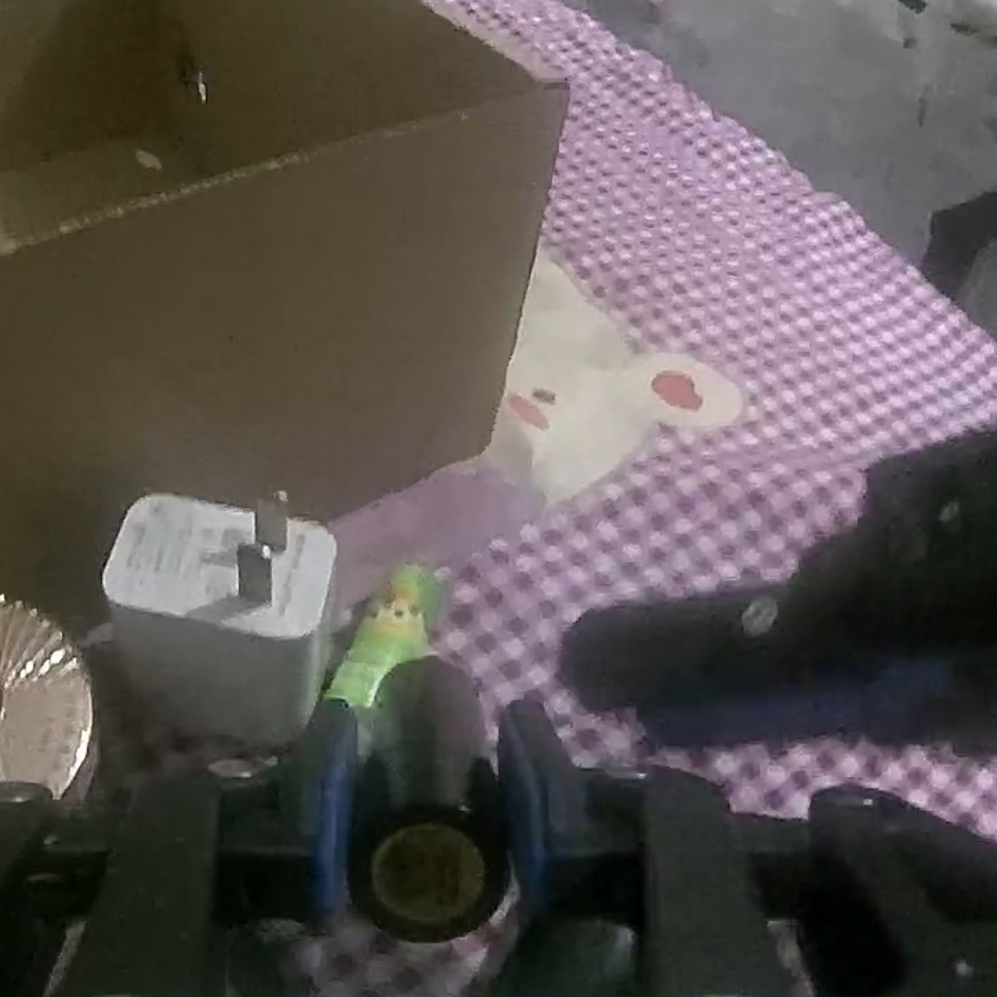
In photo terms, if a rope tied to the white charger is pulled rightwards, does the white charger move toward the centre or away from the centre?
toward the centre
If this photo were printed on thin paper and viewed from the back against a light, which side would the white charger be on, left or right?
right
